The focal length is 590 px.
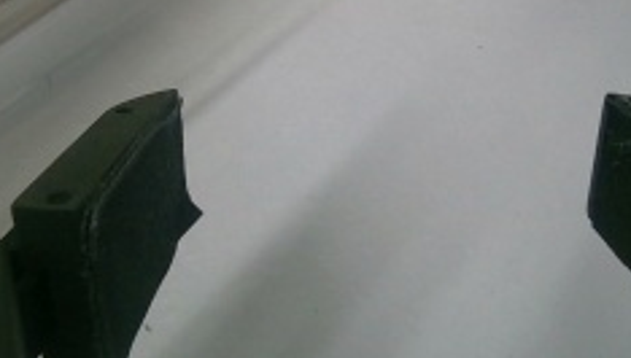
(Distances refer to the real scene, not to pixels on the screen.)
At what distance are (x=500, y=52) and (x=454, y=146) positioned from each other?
3.9cm

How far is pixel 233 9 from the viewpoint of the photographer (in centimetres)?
18.1

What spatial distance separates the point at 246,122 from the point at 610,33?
0.410ft

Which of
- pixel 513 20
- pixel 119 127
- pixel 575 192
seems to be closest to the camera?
pixel 119 127

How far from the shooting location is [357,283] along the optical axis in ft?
0.49

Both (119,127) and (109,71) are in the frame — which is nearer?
(119,127)

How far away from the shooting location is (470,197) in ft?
0.53

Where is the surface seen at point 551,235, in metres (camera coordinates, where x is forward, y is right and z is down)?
(0.158, 0.063, 0.015)

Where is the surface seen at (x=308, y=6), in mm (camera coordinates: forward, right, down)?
(184, -2, -55)

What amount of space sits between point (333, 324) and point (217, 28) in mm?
94

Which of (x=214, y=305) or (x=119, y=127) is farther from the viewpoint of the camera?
(x=214, y=305)

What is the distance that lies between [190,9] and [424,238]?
0.10 m

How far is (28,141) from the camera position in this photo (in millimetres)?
158

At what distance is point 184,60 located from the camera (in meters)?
0.17

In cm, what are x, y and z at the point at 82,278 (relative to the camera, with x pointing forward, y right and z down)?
(7.1, -2.8, 1.2)

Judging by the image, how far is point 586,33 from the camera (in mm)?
188

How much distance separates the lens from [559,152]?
0.17m

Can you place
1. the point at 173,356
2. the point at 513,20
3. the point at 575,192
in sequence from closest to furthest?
the point at 173,356 → the point at 575,192 → the point at 513,20

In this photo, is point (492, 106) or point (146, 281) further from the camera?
point (492, 106)

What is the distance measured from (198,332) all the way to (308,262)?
1.22 inches

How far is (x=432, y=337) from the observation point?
144mm

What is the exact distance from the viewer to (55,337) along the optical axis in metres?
0.07

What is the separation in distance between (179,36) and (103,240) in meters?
0.12
